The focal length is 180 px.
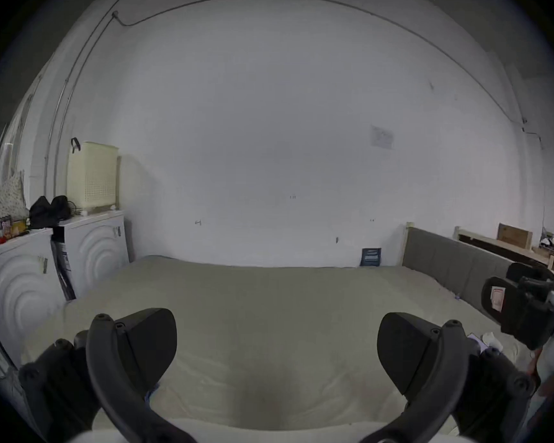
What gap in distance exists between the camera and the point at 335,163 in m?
1.148

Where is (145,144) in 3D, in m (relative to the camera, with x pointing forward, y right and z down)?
(1.069, -0.996, -0.588)

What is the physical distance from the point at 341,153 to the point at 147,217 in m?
1.471

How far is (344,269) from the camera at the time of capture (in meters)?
1.156

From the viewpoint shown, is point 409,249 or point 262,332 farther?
point 409,249

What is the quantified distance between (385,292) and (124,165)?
199.2cm

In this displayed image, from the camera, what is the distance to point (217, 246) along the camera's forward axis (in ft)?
3.925

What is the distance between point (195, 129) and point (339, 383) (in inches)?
58.39

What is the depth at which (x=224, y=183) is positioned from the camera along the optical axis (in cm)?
114.3

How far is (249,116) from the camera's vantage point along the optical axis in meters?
1.081

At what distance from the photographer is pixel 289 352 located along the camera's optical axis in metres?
0.461

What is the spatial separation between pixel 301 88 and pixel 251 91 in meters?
0.346

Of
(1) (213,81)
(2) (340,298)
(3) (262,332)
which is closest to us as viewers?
(3) (262,332)

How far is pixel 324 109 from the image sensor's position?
1.084 m

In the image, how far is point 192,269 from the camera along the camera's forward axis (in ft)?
3.346

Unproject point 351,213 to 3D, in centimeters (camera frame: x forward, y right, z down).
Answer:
(120.2, 52.0, -6.1)

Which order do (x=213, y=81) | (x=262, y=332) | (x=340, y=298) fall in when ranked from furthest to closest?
(x=213, y=81), (x=340, y=298), (x=262, y=332)

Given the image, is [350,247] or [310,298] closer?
[310,298]

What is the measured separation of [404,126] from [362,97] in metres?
0.418

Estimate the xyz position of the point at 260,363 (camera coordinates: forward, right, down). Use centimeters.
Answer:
(41.3, -4.8, 40.1)

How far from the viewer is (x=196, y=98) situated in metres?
1.038

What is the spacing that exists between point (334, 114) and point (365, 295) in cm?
115.5
